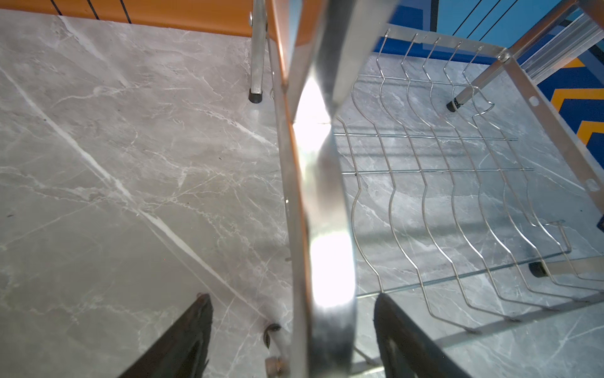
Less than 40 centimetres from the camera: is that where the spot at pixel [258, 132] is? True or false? true
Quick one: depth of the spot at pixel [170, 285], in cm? 16.1 centimetres or so.
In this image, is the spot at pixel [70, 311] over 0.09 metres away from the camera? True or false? true
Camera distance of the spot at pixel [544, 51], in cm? Roughly 45.4 centimetres from the viewpoint.
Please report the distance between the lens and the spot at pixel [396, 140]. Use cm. About 28.0 centimetres from the camera.
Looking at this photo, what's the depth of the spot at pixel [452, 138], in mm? It's roughly 307 millimetres from the lens.
